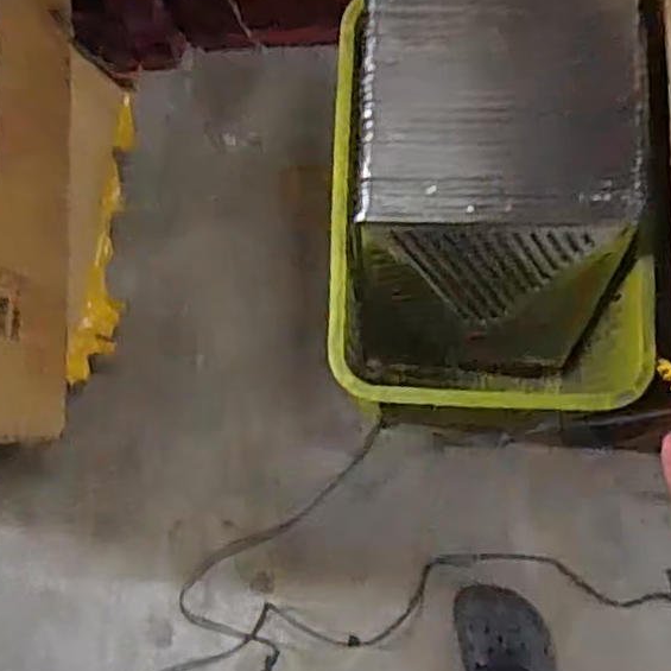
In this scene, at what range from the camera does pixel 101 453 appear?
50.08 inches

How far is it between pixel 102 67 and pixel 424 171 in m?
0.560

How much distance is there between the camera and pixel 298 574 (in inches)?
46.85

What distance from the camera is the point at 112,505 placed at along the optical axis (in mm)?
1265

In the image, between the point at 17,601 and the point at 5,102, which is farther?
the point at 17,601

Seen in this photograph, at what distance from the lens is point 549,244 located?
86.2 centimetres

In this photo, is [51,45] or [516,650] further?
[516,650]

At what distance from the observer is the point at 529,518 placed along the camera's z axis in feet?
3.916

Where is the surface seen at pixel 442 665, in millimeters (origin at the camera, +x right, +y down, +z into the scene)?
(167, 515, 1172)

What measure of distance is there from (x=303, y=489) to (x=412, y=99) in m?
0.653

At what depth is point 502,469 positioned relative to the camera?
1189mm

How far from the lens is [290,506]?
4.073ft

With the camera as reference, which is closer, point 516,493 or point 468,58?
point 468,58

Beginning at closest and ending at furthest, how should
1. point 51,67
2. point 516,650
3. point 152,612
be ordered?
point 51,67, point 516,650, point 152,612

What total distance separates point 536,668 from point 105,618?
700mm

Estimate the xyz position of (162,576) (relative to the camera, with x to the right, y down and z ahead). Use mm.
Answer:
(-284, 396, 1231)

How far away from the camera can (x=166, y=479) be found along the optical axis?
4.146 ft

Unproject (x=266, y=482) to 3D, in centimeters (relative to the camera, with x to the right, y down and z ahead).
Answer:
(-11.4, 24.6, 125.5)

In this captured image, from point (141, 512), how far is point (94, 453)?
0.129 m

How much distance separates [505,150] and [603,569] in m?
0.687

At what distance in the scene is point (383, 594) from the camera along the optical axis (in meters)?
1.182

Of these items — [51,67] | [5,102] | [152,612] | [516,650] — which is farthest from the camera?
[152,612]

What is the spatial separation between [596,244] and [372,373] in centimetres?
46.0
